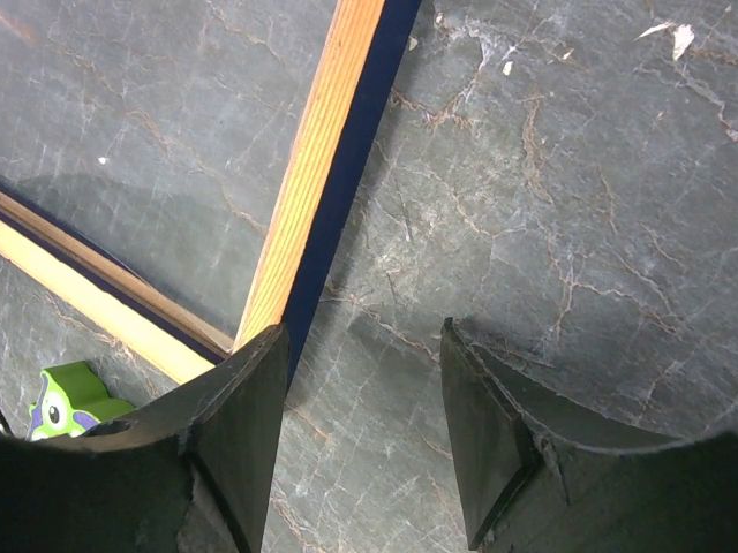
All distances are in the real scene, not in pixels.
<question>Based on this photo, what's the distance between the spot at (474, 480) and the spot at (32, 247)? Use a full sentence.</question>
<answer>The distance from the spot at (474, 480) to the spot at (32, 247) is 0.227 meters.</answer>
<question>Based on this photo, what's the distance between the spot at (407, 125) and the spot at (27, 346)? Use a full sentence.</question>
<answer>The distance from the spot at (407, 125) to the spot at (27, 346) is 0.235 meters.</answer>
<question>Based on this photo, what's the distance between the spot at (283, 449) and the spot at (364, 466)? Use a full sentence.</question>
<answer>The distance from the spot at (283, 449) to the spot at (364, 466) is 0.034 meters.</answer>
